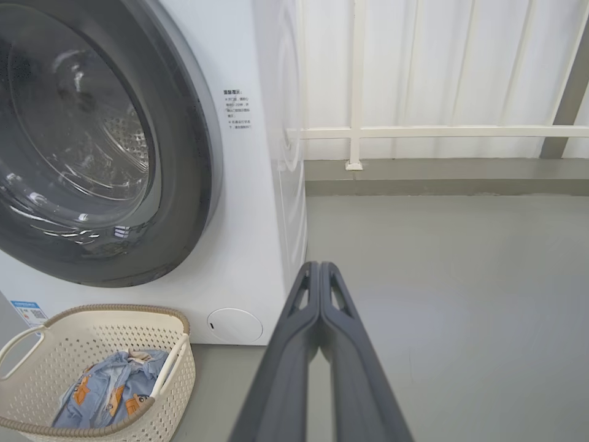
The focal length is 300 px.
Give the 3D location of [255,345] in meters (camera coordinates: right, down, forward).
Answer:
(-0.079, 0.259, 0.629)

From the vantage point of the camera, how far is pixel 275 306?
0.53 m

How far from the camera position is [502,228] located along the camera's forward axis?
0.93 metres

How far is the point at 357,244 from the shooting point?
0.92 m

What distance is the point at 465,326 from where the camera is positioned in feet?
2.04

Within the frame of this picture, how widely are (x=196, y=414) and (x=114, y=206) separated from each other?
0.38 metres

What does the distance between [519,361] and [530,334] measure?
0.08m

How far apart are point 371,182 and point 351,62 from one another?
1.442ft

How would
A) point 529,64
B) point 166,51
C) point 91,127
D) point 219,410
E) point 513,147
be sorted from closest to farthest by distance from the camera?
point 166,51
point 91,127
point 219,410
point 529,64
point 513,147

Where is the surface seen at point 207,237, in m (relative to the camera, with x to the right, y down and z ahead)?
(-0.132, 0.026, 0.469)

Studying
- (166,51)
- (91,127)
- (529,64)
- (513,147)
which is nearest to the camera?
(166,51)

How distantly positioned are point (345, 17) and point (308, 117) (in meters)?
0.36

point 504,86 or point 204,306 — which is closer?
point 204,306

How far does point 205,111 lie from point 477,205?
106.3cm

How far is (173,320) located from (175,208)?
0.816ft

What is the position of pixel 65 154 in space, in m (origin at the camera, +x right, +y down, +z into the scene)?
(-0.363, -0.106, 0.486)

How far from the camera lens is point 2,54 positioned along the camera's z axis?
0.41 meters

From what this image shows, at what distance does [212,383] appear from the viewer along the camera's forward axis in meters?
0.57

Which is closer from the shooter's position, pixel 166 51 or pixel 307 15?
pixel 166 51

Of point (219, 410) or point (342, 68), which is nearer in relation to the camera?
point (219, 410)

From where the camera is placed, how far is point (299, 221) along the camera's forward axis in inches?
26.71

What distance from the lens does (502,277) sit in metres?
0.74

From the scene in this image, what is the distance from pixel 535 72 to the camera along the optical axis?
1.02 meters
